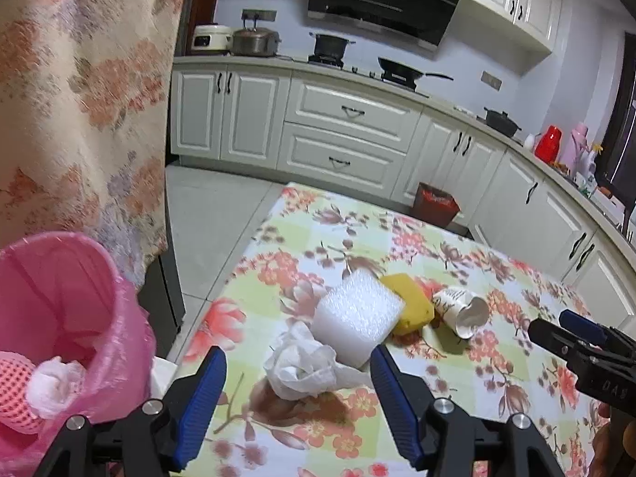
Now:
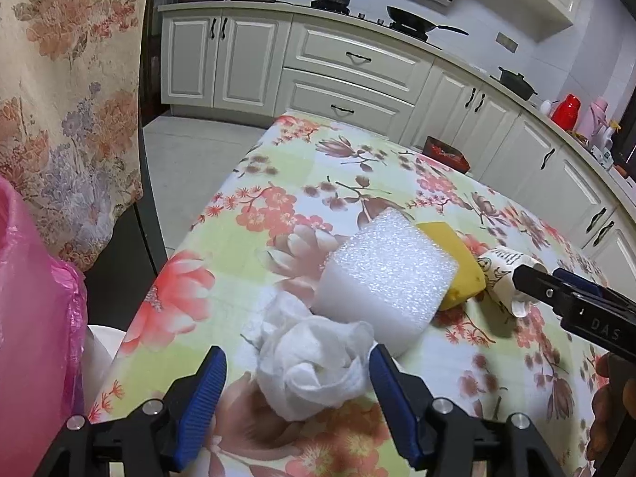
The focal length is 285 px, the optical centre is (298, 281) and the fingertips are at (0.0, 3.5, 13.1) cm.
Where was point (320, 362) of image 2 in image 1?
[301, 367]
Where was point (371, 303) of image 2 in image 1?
[344, 331]
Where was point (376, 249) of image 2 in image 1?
[347, 296]
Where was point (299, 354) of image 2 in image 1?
[289, 361]
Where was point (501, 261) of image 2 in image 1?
[448, 298]
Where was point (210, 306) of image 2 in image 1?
[245, 333]
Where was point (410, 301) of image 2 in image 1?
[368, 326]
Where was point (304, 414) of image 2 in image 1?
[295, 398]
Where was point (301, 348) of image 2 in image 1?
[291, 358]
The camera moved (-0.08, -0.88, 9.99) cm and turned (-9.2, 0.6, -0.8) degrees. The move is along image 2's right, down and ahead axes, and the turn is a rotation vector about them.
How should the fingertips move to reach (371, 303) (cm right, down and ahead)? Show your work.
Same point in image 1: (344, 331)
Lens distortion: small
Corrected for the turn = (344, 331) rotated by (9.2, -0.6, 0.8) degrees = (340, 285)
Parallax in x = 340 - 371 = -31 px
Pixels from centre = 340 - 298 = 42 px
Depth = (focal length * move right - pixels from centre * move ahead) / parallax = (285 * (-0.08) - 42 * 9.99) / (-31) = (-22.8 - 419.58) / (-31) = -442.38 / (-31) = 14.3 cm
Right of the camera ≈ 3.8 cm
Down from the camera ≈ 1.2 cm
Offset = (right, down, depth) - fingertips = (3.8, 1.2, 14.3) - (0.0, 3.5, 13.1) = (3.8, -2.3, 1.2) cm
Between the fingers? no
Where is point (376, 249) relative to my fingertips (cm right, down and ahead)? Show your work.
Same point in image 1: (347, 296)
Lens distortion: small
Corrected for the turn = (347, 296) rotated by (9.2, -0.6, 0.8) degrees = (344, 251)
Parallax in x = 344 - 376 = -32 px
Pixels from centre = 344 - 298 = 46 px
Depth = (focal length * move right - pixels from centre * move ahead) / parallax = (285 * (-0.08) - 46 * 9.99) / (-32) = (-22.8 - 459.54) / (-32) = -482.34 / (-32) = 15.1 cm
Right of the camera ≈ 4.3 cm
Down from the camera ≈ -1.7 cm
Offset = (right, down, depth) - fingertips = (4.3, -1.7, 15.1) - (0.0, 3.5, 13.1) = (4.3, -5.2, 2.0) cm
Between the fingers? no
